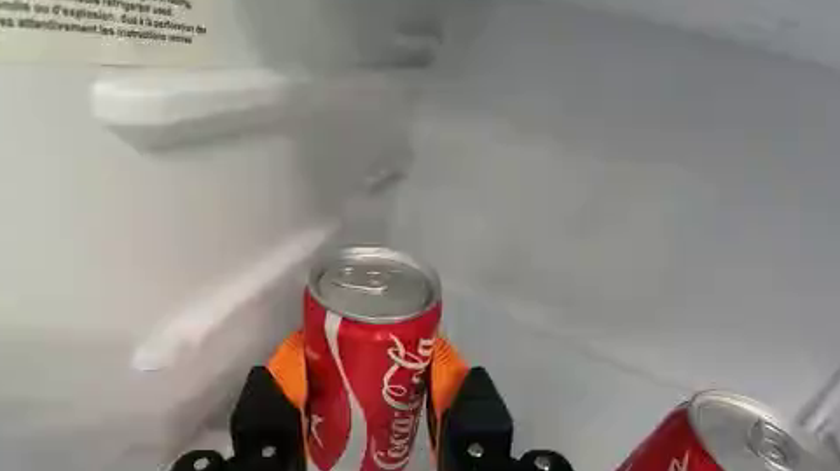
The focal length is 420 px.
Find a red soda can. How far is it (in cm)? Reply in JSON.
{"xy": [362, 398], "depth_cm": 16.2}
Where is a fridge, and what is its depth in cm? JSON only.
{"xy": [105, 86], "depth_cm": 9.7}
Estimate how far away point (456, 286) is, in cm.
40.3
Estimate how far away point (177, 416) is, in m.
0.18
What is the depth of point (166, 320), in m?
0.15
